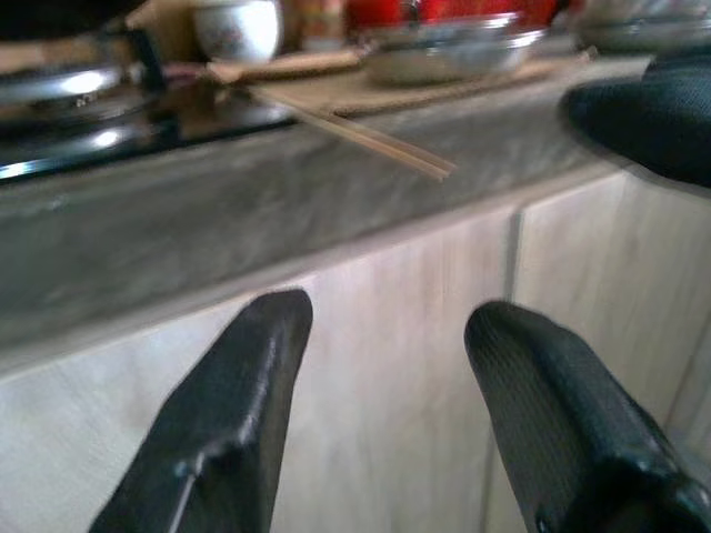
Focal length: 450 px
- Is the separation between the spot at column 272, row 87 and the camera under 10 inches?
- Nope
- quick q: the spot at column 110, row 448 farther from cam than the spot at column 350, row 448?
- Nope
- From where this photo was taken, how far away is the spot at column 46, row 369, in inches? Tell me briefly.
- Depth: 10.2 inches.
